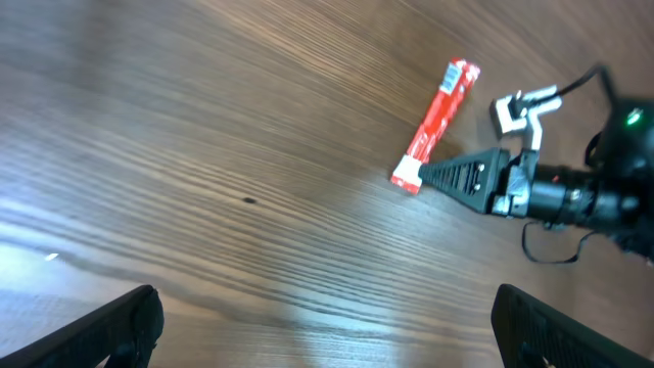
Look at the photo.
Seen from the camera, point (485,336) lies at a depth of 0.513 m.
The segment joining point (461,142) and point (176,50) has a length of 0.322 m.
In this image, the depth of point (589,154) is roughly 0.306 m.
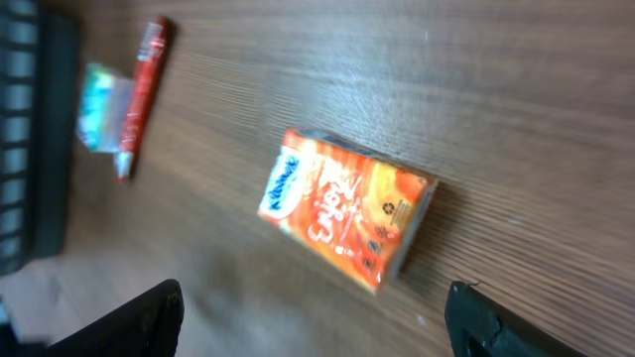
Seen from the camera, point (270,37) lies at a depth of 0.204 m.
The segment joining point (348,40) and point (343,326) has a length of 0.153 m.
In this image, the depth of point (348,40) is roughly 0.171 m.
